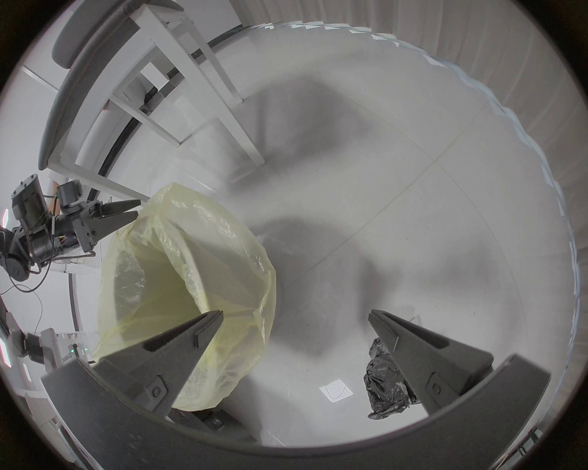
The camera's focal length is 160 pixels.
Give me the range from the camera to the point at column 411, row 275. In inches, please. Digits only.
10.6

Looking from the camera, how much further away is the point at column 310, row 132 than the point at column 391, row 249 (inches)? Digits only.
3.9

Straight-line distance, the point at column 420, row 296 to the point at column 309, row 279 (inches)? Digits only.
9.2

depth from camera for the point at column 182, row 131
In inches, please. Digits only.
23.0

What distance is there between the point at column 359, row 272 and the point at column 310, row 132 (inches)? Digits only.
14.8

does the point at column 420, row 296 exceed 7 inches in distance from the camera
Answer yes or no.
Yes

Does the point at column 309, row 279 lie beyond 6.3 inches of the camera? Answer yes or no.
Yes

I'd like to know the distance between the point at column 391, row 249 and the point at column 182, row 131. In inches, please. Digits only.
37.3

